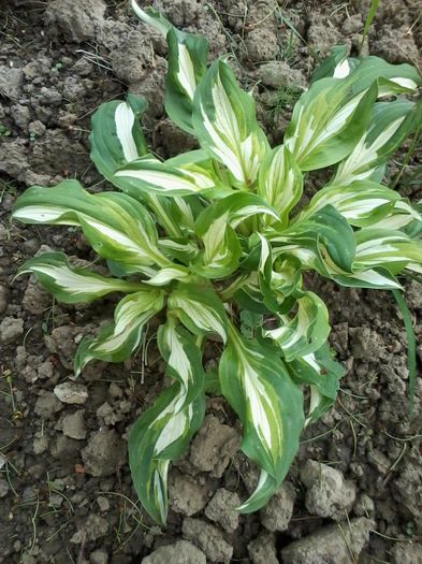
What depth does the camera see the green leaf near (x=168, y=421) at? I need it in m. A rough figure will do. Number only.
0.62
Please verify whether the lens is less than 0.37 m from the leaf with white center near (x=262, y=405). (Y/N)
N
